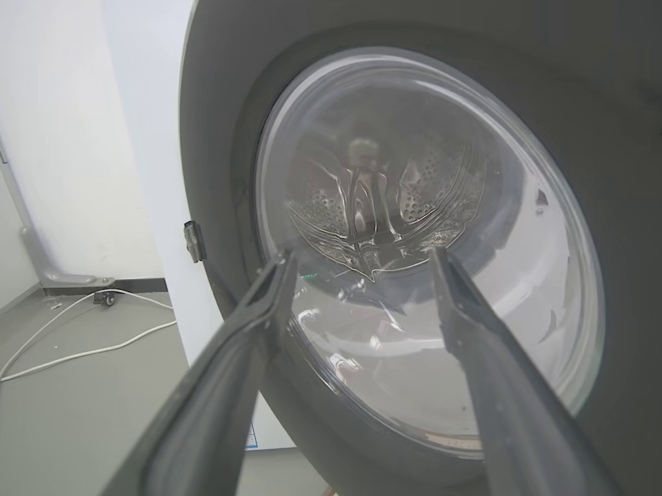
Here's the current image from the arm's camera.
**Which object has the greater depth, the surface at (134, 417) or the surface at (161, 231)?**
the surface at (134, 417)

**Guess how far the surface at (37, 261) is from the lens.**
about 111.1 centimetres

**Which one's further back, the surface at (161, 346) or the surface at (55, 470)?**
the surface at (161, 346)

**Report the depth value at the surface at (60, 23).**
about 82.8 centimetres

